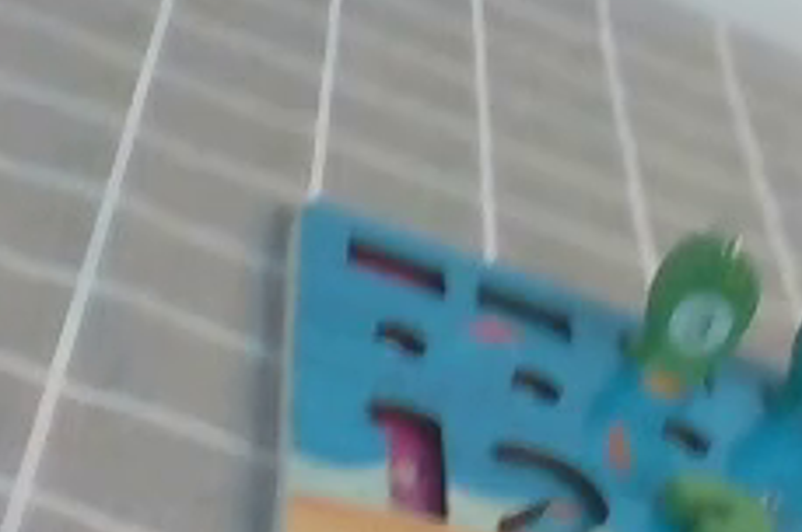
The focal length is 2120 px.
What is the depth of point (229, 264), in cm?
47.6
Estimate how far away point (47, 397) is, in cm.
40.3
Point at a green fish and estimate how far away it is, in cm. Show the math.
Location: (698, 309)
Edge pixels: (671, 395), (724, 235)
Size in the image = √((724 − 671)² + (395 − 235)²) = 169 px
Actual size ≈ 4.1 cm
Distance from the camera = focal length × actual size / size in the image = 2120 × 4.1 / 169 = 51.4 cm
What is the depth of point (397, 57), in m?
0.62
